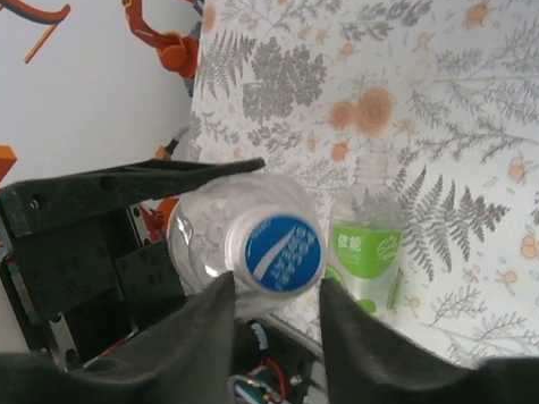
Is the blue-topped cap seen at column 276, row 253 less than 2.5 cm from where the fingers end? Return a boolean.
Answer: True
